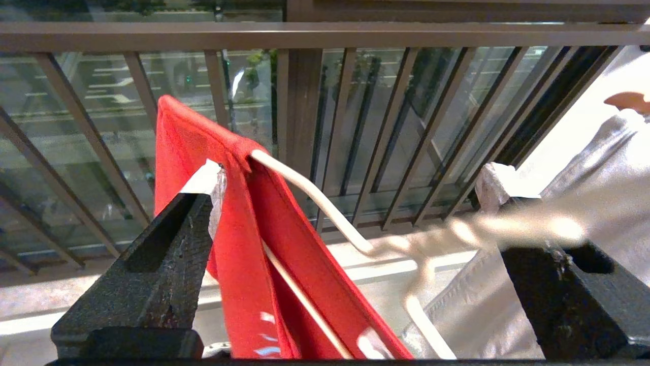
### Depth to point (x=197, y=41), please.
46.9 cm.

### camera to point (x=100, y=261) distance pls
107.4 cm.

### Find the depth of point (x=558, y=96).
90.0 cm.

